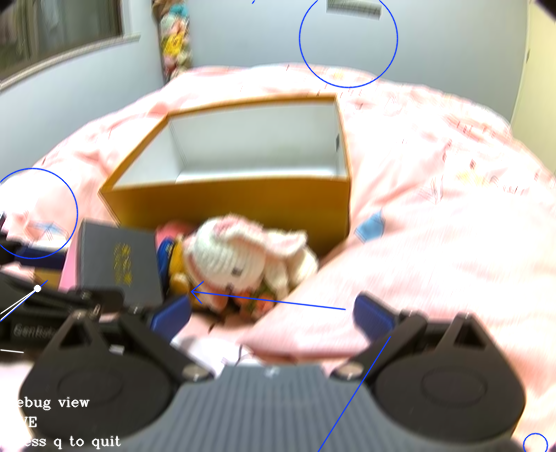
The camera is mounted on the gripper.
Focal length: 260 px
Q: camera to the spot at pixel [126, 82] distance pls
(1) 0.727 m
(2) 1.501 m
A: 2
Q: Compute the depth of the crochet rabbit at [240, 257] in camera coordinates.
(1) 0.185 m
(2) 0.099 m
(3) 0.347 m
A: 1
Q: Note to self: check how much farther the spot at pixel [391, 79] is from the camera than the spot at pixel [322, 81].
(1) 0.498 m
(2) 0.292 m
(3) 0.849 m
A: 3
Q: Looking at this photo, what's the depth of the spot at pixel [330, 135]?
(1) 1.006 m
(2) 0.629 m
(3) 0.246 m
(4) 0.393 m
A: 4
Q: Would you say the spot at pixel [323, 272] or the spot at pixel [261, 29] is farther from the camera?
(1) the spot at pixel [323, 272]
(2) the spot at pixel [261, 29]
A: 2
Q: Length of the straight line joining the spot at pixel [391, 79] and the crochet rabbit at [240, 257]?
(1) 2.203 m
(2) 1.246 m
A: 1
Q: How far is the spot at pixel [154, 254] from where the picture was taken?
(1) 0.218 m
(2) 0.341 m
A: 1
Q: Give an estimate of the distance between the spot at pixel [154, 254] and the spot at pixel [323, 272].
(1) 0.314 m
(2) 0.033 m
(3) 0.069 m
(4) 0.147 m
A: 4
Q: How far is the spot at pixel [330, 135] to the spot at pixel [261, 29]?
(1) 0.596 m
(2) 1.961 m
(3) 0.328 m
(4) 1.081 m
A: 2
